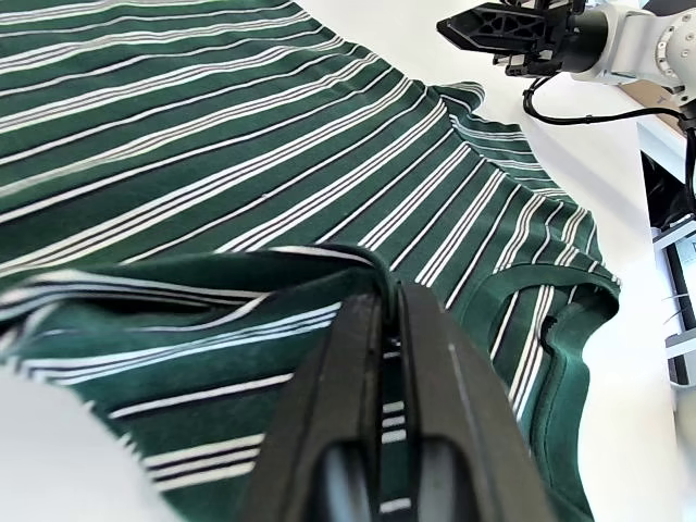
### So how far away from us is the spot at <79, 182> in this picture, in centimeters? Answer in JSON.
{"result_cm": 13.9}

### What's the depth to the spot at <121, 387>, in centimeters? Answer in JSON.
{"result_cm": 10.0}

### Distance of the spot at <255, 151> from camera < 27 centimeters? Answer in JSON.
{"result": true}

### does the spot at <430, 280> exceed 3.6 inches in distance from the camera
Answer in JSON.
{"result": true}

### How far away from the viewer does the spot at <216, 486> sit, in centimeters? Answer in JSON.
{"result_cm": 9.5}

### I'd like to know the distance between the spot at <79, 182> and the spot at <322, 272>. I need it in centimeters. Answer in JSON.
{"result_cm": 11.6}

